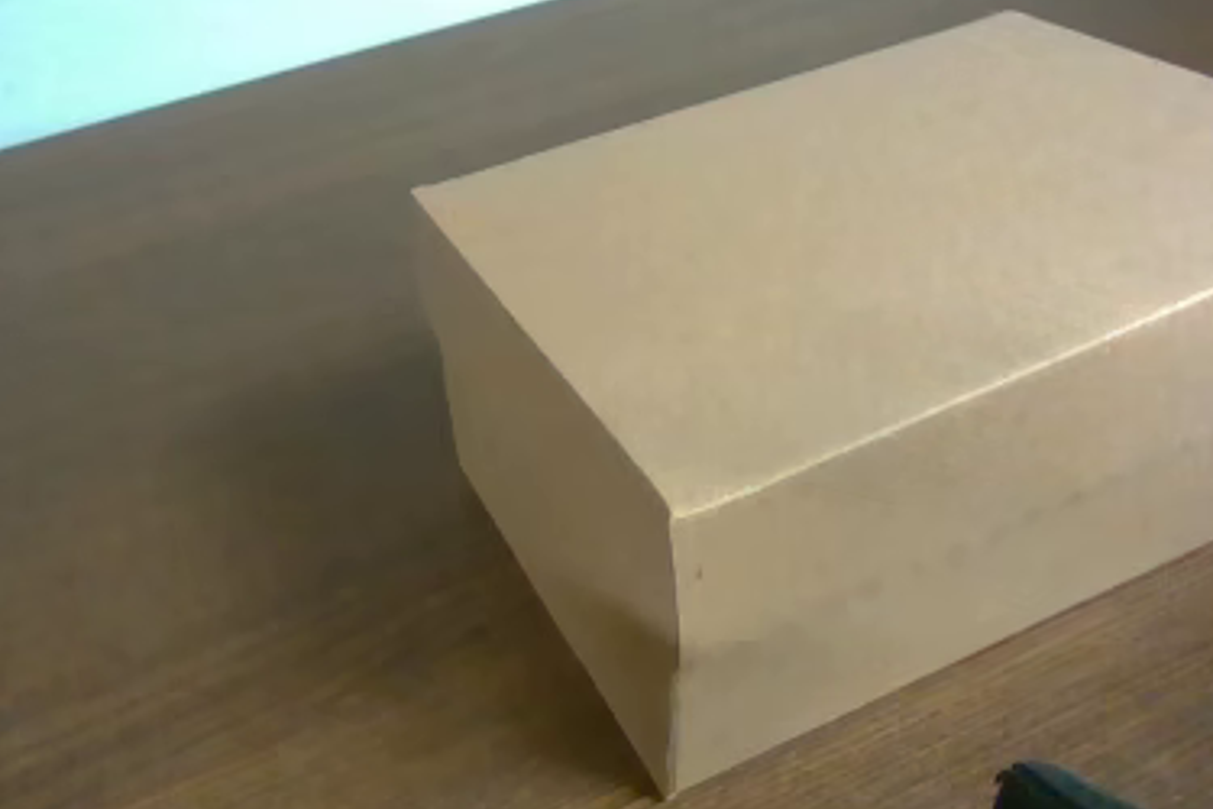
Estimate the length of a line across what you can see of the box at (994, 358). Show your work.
Real size ≈ 15.9 cm
Opposite edges: (855, 59), (1102, 590)
Size in pixels = √((1102 - 855)² + (590 - 59)²) = 586 px
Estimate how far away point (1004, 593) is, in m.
0.256
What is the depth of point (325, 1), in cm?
58.6
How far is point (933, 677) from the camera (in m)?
0.267
